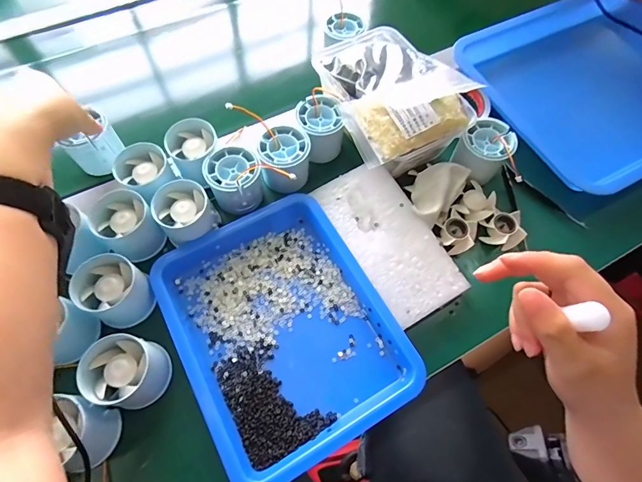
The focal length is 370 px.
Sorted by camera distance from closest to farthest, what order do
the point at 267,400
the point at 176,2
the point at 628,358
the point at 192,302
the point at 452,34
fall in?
the point at 628,358, the point at 267,400, the point at 192,302, the point at 176,2, the point at 452,34

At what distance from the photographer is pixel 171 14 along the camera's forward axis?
633 mm

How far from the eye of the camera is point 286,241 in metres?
0.379

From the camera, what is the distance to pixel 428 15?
710 millimetres

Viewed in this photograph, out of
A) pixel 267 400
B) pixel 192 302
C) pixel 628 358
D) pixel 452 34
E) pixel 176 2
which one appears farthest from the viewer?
pixel 452 34

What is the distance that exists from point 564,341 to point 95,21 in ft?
2.514

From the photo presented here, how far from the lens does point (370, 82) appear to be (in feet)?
1.194

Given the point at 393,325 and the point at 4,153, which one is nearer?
the point at 4,153

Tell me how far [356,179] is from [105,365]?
0.916 ft

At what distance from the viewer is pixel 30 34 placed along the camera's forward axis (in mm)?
571

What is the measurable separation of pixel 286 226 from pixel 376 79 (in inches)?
6.79

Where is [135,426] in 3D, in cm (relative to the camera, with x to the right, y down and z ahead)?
(-15.9, 15.9, 31.4)

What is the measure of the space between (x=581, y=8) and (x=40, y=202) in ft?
2.128

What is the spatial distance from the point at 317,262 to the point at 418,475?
0.331 m

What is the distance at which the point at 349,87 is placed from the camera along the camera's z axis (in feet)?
1.274

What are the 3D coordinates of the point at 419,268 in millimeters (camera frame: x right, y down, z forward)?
(94, 26, 351)

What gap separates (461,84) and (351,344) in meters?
0.287

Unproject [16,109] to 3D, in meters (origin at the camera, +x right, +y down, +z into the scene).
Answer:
(-0.655, -0.284, 0.791)

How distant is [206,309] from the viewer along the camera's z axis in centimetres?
34.7

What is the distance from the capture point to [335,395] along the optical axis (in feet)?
1.049

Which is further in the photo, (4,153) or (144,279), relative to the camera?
(144,279)

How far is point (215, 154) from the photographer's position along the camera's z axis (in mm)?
367

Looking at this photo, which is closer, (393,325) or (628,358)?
(628,358)
